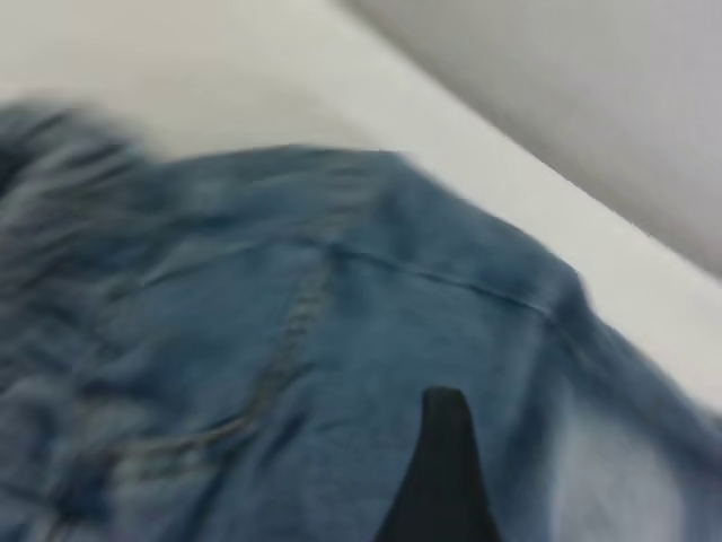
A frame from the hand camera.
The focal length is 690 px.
* **the point at 332,87-the point at 458,449 closer to camera:** the point at 458,449
* **spatial distance the point at 182,105 to the point at 589,181:** 33.1 cm
* **distance camera to the point at 182,105:** 30.2 cm
* **the point at 402,35 to the point at 458,449 straight line:** 38.0 cm
* **point-to-point distance the point at 667,139–the point at 164,63:** 35.2 cm
